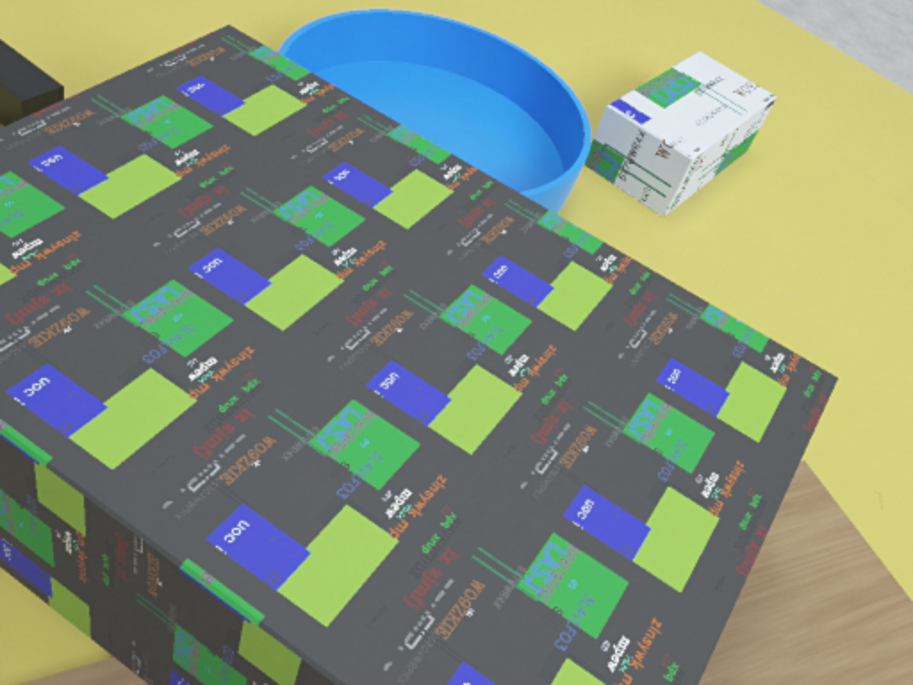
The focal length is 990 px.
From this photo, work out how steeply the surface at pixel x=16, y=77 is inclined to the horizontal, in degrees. 0°
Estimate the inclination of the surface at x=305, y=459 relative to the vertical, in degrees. 90°
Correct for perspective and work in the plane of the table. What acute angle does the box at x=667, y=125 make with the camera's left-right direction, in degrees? 51°
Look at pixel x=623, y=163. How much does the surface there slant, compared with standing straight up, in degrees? 0°
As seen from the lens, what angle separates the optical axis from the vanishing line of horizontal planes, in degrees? 44°
